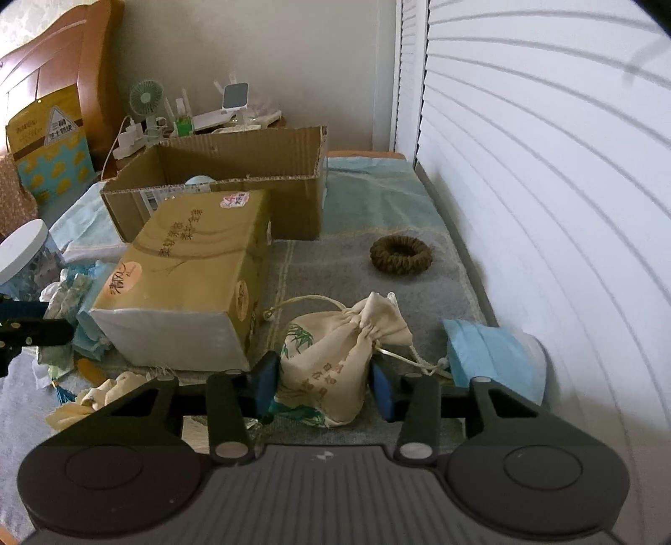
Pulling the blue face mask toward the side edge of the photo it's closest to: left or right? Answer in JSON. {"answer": "right"}
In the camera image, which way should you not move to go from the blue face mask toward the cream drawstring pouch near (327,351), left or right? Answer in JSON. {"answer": "right"}
